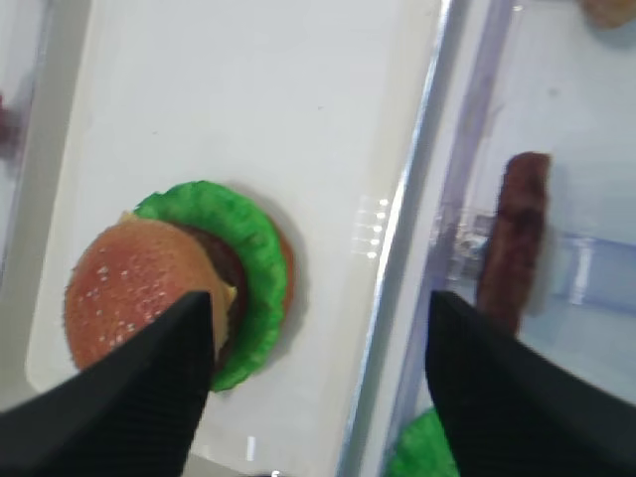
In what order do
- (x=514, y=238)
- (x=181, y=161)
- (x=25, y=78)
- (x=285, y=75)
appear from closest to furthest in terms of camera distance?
(x=514, y=238), (x=285, y=75), (x=181, y=161), (x=25, y=78)

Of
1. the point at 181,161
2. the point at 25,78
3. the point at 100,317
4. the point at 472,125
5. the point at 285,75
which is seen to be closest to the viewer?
the point at 100,317

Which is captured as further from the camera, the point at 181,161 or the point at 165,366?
the point at 181,161

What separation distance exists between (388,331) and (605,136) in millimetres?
150

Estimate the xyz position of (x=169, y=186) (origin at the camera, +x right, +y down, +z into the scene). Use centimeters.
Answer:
(-9.9, -2.4, 31.7)

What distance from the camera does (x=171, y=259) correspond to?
238 millimetres

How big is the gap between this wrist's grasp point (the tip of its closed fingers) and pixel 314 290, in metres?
0.168

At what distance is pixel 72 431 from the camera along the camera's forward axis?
0.202ft

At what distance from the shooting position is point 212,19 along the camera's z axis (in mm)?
306

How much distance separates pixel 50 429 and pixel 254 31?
27.4cm

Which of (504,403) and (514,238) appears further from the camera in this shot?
(514,238)

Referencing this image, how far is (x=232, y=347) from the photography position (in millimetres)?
264

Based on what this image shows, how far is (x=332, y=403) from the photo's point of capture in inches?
11.34

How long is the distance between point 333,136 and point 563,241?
0.135 m

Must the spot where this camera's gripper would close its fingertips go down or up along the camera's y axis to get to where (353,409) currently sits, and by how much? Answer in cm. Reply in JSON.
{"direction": "down", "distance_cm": 7.6}

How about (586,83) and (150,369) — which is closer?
(150,369)

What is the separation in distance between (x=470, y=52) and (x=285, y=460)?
0.259m

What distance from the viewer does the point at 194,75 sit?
31.0 centimetres

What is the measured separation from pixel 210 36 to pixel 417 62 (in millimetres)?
132

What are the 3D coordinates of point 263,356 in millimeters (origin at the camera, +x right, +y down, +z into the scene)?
(-31, 73, 265)

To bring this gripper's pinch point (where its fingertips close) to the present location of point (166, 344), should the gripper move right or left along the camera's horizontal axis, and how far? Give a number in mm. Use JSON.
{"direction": "left", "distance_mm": 28}

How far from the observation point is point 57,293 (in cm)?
34.7

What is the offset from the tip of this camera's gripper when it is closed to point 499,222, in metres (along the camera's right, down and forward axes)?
(0.063, -0.025, 0.048)

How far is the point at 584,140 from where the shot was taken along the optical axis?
24.3cm

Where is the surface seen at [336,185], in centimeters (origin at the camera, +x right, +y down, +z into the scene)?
(0.9, -2.2, 28.3)

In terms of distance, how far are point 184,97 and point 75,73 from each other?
0.288ft

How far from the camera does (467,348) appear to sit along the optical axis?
0.309 feet
